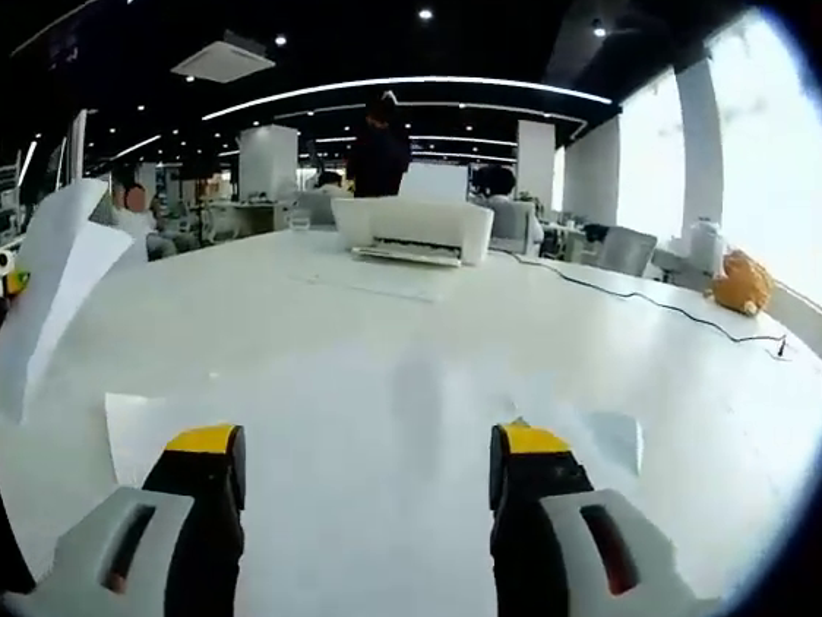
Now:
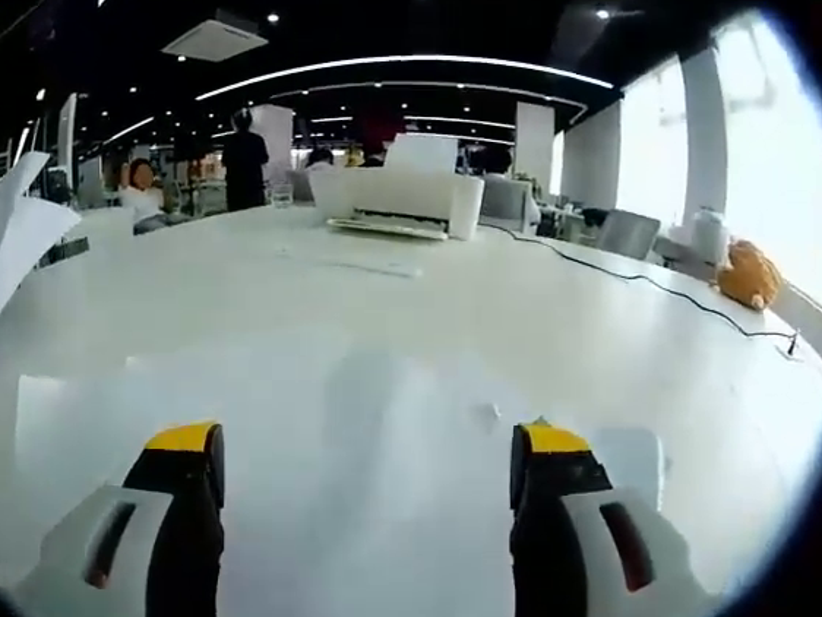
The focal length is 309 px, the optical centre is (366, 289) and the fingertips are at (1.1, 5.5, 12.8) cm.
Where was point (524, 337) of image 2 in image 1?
[529, 355]
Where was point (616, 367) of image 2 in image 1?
[608, 378]
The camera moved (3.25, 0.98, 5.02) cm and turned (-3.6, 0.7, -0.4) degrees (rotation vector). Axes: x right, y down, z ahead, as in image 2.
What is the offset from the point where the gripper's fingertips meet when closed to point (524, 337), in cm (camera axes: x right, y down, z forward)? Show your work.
Same point in image 1: (529, 355)
Lens distortion: too large to triangulate
Depth ~ 26.8 cm
Right of the camera ~ 15.2 cm
Down from the camera ~ 4.5 cm
From the fingertips = (right, down, depth) - fingertips = (15.2, 4.5, 26.8) - (1.1, 5.5, 12.8) = (14.1, -1.0, 14.0) cm
Between the fingers? no
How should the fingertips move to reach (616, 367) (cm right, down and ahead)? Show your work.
Same point in image 1: (608, 378)
Lens distortion: too large to triangulate
Depth ~ 20.9 cm
Right of the camera ~ 23.1 cm
Down from the camera ~ 7.2 cm
From the fingertips = (right, down, depth) - fingertips = (23.1, 7.2, 20.9) - (1.1, 5.5, 12.8) = (22.0, 1.7, 8.1) cm
Between the fingers? no
